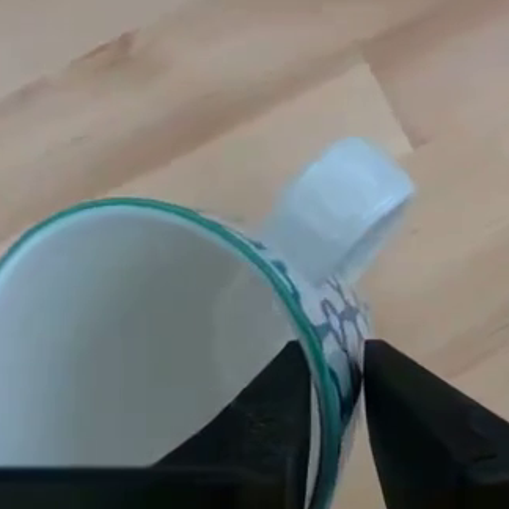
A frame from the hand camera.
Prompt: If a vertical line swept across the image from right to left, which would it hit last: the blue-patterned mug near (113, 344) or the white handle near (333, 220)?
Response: the blue-patterned mug

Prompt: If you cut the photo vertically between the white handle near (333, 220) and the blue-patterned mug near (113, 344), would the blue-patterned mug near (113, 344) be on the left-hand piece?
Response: yes

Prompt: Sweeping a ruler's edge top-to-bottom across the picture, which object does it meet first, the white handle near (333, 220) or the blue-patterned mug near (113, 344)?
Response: the white handle

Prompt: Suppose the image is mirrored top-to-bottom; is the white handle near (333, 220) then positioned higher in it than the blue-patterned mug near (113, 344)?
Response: no

